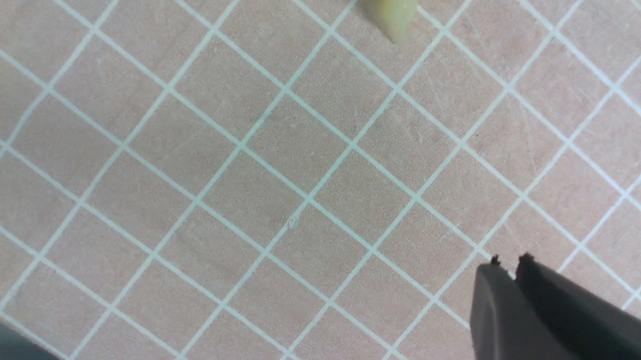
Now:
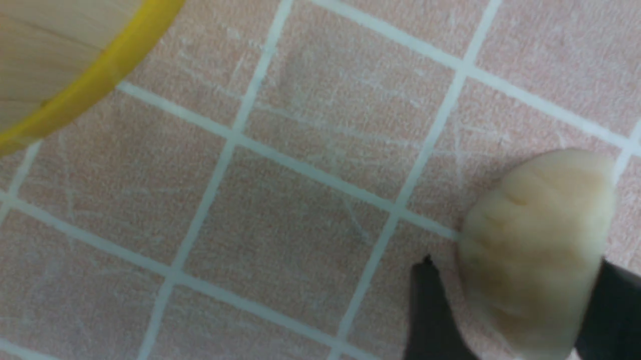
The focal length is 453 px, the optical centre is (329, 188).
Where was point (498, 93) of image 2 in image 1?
out of view
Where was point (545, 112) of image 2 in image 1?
out of view
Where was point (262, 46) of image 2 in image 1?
out of view
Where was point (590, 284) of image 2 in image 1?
on the gripper
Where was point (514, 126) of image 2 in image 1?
out of view
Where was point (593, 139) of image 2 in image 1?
out of view
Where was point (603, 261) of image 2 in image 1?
on the gripper
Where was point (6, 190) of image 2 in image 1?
out of view
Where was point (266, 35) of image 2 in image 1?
out of view
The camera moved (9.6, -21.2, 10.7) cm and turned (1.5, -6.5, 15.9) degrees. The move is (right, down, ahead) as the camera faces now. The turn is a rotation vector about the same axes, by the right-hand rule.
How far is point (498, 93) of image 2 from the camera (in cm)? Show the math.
Match in image 1: out of view, so can't triangulate
Depth ≈ 12.0 cm
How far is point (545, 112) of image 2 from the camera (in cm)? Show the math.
Match in image 1: out of view, so can't triangulate
Depth ≈ 12.0 cm
